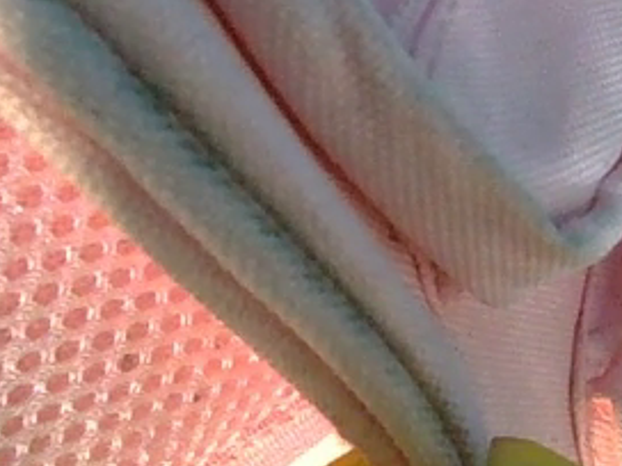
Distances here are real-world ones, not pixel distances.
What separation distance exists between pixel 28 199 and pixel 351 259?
0.035 meters

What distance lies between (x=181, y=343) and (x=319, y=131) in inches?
1.33

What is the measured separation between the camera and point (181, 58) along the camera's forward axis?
2.93 inches

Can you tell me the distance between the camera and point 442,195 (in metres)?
0.099

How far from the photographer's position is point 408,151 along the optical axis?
0.095 m

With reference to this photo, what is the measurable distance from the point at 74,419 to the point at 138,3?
0.174 ft

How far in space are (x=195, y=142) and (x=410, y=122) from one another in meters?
0.025

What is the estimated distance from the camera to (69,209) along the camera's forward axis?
0.096 meters

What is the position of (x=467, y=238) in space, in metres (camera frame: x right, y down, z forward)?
(0.018, 0.001, 0.103)

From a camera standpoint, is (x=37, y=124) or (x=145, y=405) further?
(x=145, y=405)

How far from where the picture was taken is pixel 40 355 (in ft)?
0.333

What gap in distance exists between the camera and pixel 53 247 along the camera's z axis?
0.097 meters

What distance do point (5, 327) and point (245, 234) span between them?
0.033 meters

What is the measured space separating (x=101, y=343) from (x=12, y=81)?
0.126ft

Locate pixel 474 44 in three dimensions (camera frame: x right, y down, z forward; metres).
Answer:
(0.019, -0.022, 0.102)

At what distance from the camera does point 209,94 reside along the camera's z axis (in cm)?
7.6

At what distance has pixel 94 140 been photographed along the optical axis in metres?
0.077

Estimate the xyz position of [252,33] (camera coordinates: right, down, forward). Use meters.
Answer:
(-0.005, -0.019, 0.085)

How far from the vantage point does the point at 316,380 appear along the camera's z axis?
84 mm
